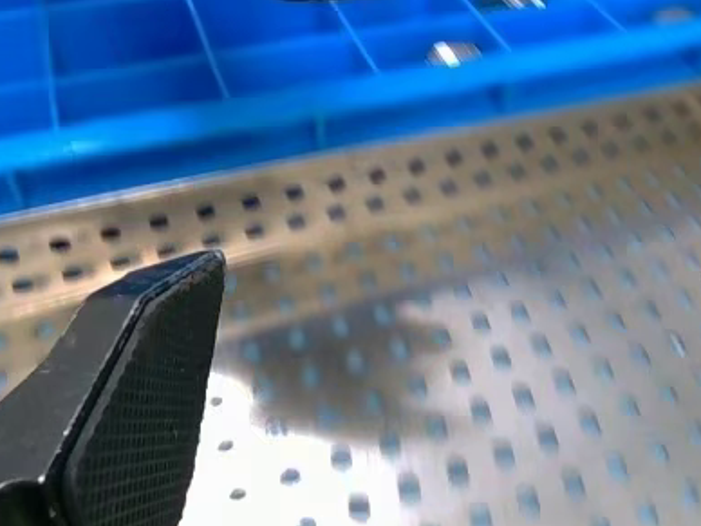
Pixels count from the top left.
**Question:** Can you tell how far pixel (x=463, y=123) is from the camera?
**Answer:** ~250 mm

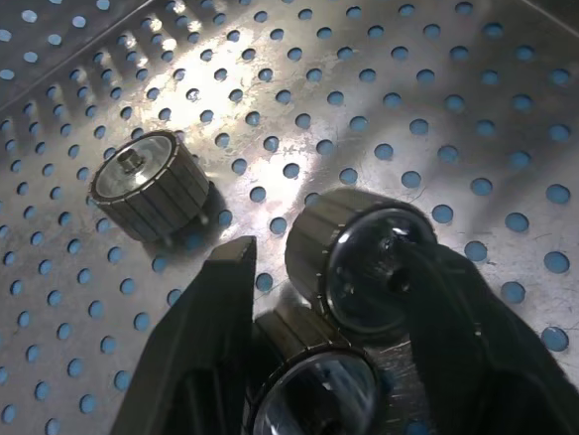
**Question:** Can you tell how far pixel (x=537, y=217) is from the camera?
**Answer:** ~119 mm

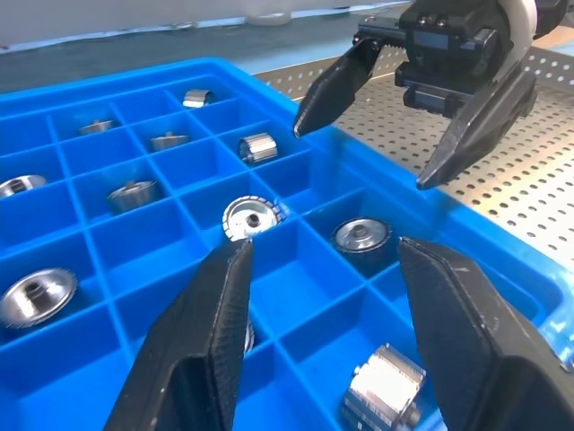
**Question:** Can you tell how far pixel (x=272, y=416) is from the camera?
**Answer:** ~150 mm

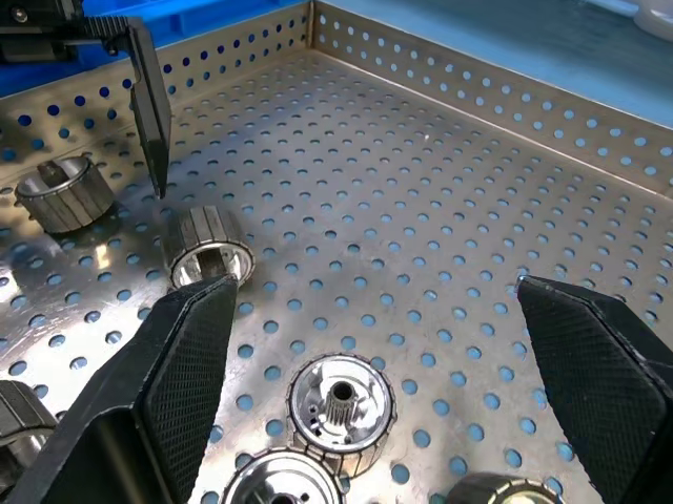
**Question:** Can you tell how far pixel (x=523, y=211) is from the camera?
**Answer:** ~240 mm

